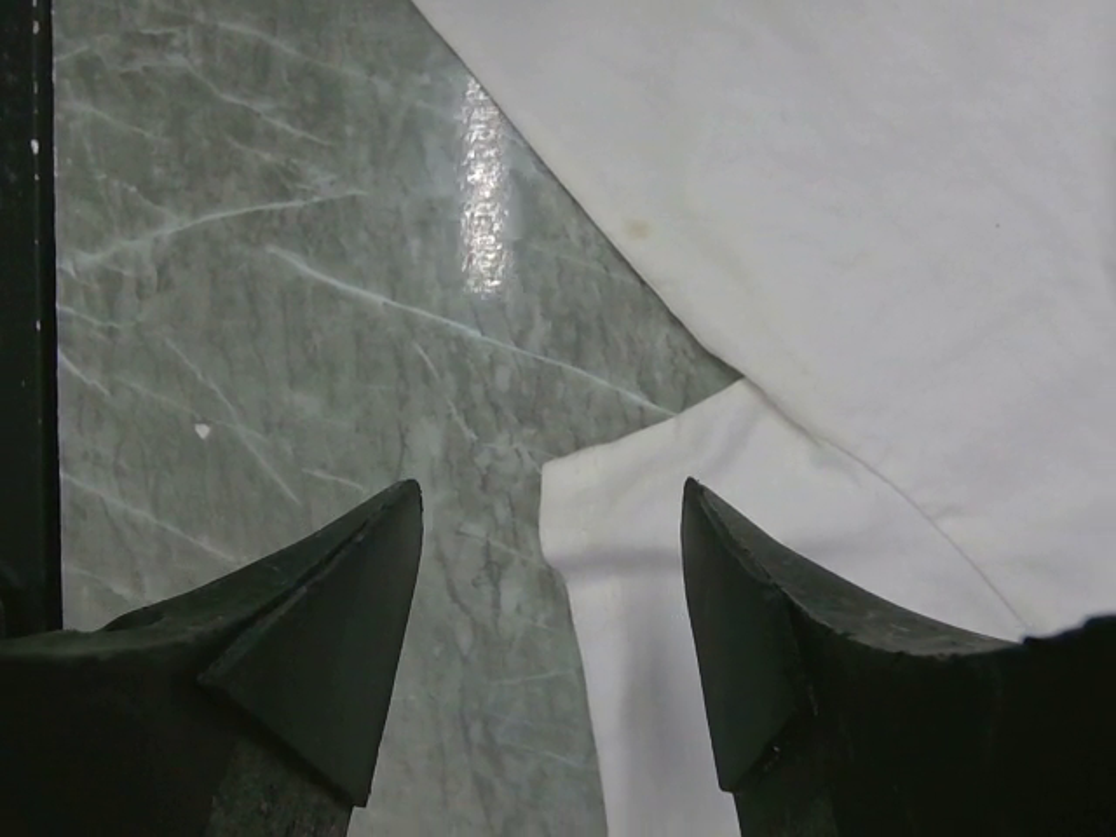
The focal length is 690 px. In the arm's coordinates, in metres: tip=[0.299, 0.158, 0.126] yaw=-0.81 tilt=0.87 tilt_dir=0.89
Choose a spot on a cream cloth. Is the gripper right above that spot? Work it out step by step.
Cream cloth: pixel (872, 210)
Going straight down, the gripper lands at: (605, 459)
Offset right in the image: about 0.096 m
Offset up in the image: about 0.091 m
Image right, in the arm's axes = (cos(yaw), sin(yaw)) = (cos(-0.81), sin(-0.81)) = (0.689, -0.724)
Image up, in the arm's axes = (-sin(yaw), cos(yaw)) = (0.724, 0.689)
Move = offset right * image right + offset up * image up = 0.096 * (0.689, -0.724) + 0.091 * (0.724, 0.689) = (0.132, -0.007) m
Goal = tip + move = (0.299, 0.158) + (0.132, -0.007) = (0.431, 0.151) m
Length of the move = sqrt(0.132^2 + (-0.007)^2) = 0.132 m
Lined up (within 0.02 m)? 0.132 >= 0.02, so no
